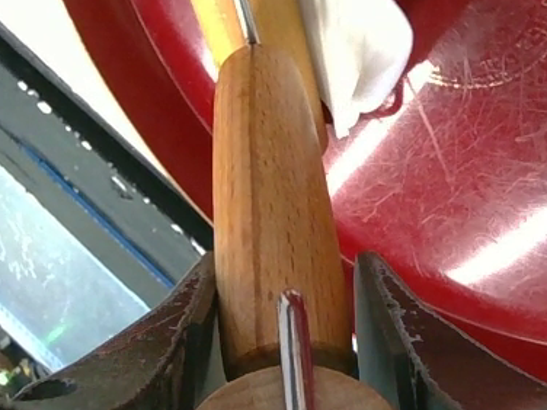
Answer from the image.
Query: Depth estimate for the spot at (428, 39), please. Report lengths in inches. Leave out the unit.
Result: 7.0
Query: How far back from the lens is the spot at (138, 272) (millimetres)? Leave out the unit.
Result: 432
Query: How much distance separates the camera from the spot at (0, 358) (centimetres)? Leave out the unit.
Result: 87.9
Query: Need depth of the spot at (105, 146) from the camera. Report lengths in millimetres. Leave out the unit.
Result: 368
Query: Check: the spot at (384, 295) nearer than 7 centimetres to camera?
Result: no
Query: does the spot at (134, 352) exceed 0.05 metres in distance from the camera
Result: yes
